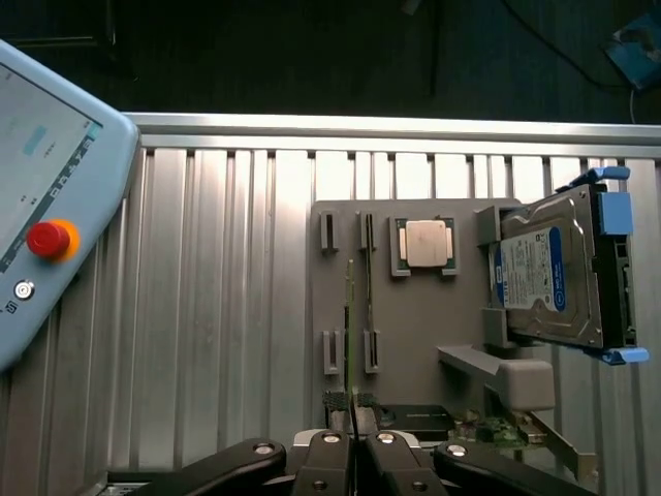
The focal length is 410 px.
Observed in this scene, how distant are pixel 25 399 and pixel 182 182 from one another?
243mm

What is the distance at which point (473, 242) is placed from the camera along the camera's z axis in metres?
0.395

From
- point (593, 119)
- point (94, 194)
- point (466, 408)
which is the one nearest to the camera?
point (94, 194)

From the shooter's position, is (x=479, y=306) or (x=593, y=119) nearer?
(x=479, y=306)

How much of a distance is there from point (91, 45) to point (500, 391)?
1.317 metres

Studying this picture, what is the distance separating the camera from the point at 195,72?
1.301 meters

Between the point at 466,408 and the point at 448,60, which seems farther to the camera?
the point at 448,60

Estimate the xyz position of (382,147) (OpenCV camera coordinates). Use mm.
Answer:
(53, -106, 408)

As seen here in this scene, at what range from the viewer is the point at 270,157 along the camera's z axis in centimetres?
40.7

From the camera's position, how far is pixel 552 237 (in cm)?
28.6

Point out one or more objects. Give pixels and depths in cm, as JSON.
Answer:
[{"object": "teach pendant", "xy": [52, 156], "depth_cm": 35.7}, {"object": "red stop button", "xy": [50, 239], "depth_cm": 32.9}]

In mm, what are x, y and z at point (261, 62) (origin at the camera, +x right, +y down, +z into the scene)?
(-222, -621, 1320)

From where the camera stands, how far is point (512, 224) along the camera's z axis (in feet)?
1.120

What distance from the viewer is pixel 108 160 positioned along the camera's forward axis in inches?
14.01

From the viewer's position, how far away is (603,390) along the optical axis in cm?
39.1

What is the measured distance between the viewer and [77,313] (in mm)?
378

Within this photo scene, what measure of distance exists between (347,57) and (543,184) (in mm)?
1105

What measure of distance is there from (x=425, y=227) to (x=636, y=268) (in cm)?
22.5
